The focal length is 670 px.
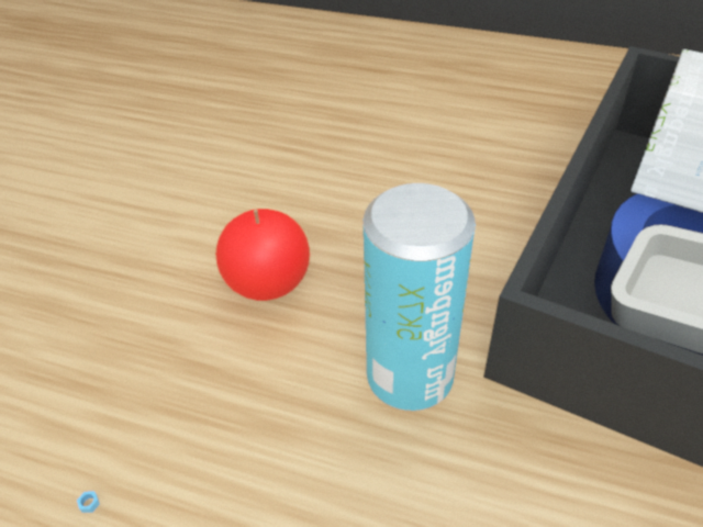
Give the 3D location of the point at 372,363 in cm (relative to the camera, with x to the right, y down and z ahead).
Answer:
(1.2, 5.7, 37.8)

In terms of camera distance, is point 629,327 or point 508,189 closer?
point 629,327

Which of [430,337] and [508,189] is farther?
[508,189]

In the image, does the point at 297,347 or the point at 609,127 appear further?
the point at 609,127

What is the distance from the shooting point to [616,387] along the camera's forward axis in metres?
0.356

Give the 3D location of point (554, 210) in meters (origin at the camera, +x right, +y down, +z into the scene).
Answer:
(0.122, -0.032, 0.401)

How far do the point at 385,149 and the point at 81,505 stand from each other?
1.176 feet

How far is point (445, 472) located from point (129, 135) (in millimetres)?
412

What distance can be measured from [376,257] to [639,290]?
0.171 meters

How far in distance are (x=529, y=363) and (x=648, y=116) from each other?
0.291 metres

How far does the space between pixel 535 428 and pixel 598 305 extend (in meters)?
0.106

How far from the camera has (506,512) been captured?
350mm

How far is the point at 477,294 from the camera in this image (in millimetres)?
456

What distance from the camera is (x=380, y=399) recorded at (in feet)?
1.292

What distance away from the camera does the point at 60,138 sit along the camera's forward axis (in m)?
0.599

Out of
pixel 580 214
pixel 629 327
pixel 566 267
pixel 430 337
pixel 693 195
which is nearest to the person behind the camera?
pixel 430 337

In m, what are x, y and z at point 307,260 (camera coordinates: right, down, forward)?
(-0.029, -0.002, 0.441)

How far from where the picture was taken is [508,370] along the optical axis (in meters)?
0.393

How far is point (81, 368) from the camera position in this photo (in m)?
0.423

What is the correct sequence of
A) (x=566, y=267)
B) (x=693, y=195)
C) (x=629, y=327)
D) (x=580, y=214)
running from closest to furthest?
1. (x=629, y=327)
2. (x=693, y=195)
3. (x=566, y=267)
4. (x=580, y=214)

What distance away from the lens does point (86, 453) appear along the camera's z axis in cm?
38.1

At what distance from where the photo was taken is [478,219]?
50.9 cm

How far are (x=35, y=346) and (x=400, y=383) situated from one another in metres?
0.242
